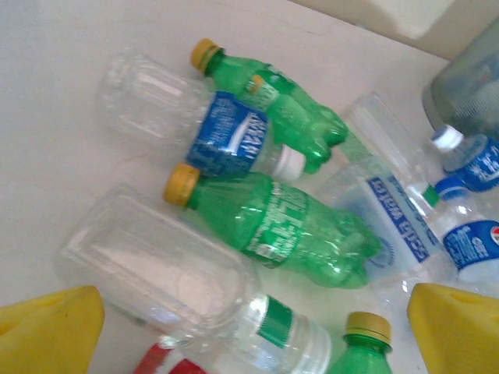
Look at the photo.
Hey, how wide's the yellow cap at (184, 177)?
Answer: 1.7 cm.
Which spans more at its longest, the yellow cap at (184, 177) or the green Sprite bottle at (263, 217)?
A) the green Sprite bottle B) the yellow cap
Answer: A)
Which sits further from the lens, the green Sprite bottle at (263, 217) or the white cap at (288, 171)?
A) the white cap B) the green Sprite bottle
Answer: A)
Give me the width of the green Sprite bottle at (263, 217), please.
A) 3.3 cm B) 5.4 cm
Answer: B)
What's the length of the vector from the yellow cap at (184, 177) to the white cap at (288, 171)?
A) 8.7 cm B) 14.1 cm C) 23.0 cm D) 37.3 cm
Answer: A)
